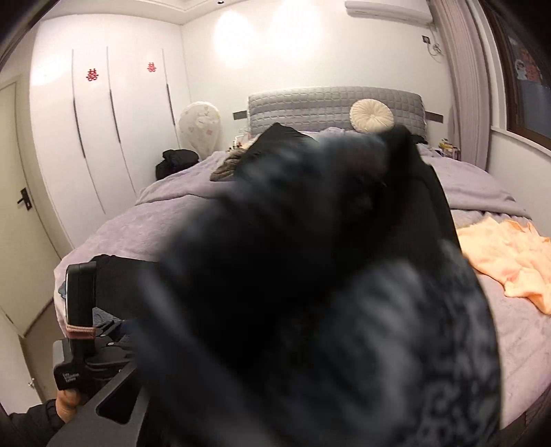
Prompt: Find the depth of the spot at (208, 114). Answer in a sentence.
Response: Along the camera's viewing axis, the spot at (208, 114) is 186.2cm out.

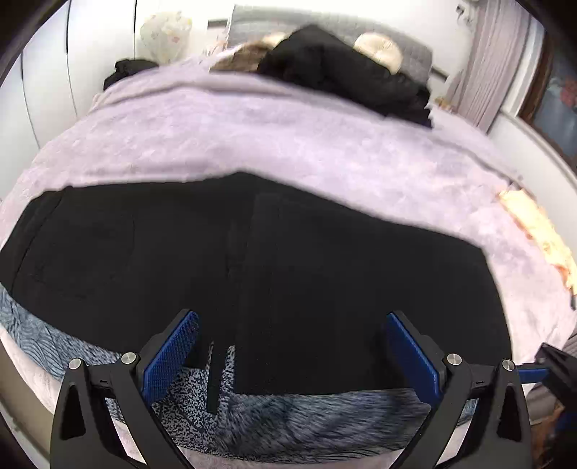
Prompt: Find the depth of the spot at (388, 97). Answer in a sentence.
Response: Along the camera's viewing axis, the spot at (388, 97) is 38.7cm out.

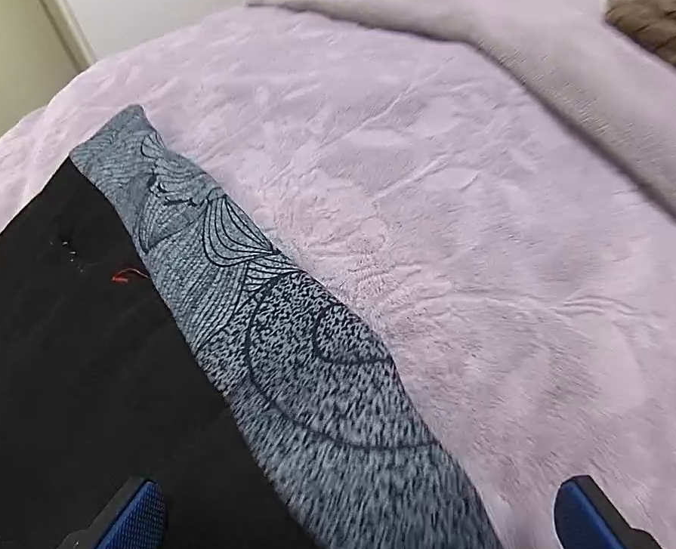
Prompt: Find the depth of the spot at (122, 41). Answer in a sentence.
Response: Along the camera's viewing axis, the spot at (122, 41) is 105.5cm out.

